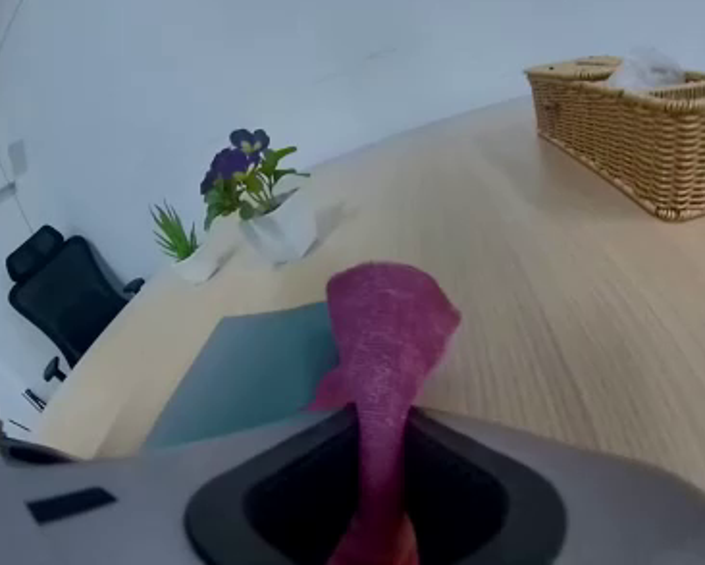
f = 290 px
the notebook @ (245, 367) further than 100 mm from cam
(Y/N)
Y
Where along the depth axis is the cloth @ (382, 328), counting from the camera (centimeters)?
It's about 10.6 cm away.
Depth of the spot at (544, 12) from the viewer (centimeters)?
47.4 cm.
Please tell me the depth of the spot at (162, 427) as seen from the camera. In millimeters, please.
I'd say 199 mm.
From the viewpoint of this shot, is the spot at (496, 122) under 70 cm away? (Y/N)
Y
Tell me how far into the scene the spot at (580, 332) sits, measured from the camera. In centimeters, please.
Roughly 13.1 cm from the viewpoint.
